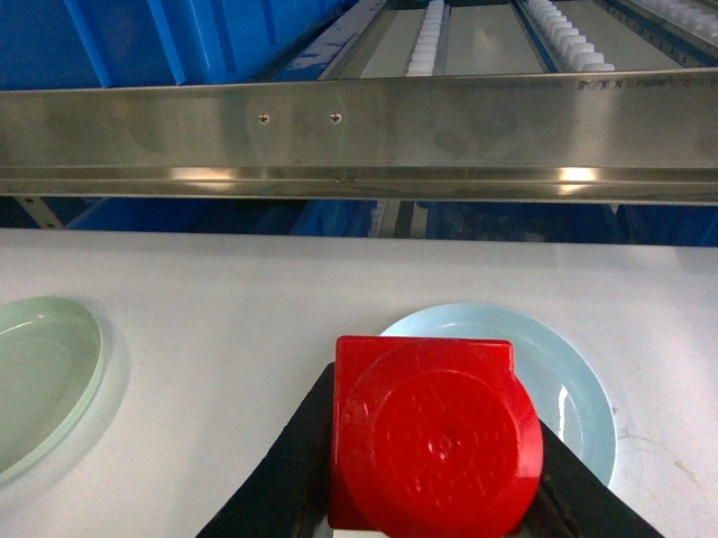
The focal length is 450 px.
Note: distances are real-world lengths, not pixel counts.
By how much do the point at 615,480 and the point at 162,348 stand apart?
0.37m

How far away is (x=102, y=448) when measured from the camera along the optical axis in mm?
337

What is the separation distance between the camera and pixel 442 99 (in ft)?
1.01

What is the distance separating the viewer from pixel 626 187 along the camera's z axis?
1.102ft

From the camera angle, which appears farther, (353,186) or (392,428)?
(353,186)

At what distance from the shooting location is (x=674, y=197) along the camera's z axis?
1.105 feet

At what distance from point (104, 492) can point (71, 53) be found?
0.33 meters

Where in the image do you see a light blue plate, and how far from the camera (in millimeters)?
(578, 387), 325 millimeters

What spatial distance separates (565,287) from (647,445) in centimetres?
14.3

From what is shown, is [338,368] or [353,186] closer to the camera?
[338,368]

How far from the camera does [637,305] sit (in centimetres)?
38.0

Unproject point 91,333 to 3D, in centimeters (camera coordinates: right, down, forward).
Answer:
(-24.4, 5.1, 39.4)

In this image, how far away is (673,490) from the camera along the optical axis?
0.932 feet

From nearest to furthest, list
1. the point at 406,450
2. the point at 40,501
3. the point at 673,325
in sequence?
the point at 406,450
the point at 40,501
the point at 673,325

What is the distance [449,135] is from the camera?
32.4 cm

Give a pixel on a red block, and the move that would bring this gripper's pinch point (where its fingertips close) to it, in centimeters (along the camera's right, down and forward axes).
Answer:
(432, 430), offset (0.0, -0.1, -3.8)

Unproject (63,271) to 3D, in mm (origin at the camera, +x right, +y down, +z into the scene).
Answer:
(-322, -5, 471)

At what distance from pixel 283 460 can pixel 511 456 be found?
3.4 cm

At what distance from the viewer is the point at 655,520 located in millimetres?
274
